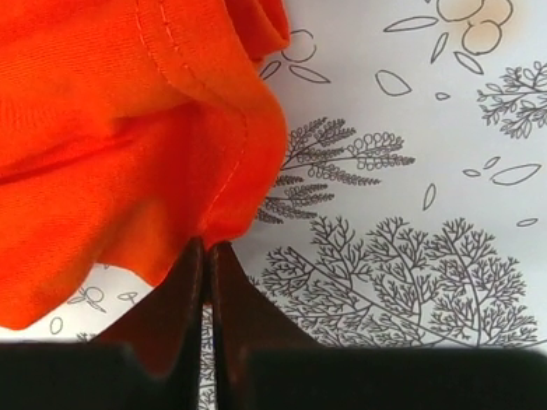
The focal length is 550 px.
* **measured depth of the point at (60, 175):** 5.5 in
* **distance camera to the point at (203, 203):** 5.7 in
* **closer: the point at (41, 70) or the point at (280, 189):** The point at (41, 70)
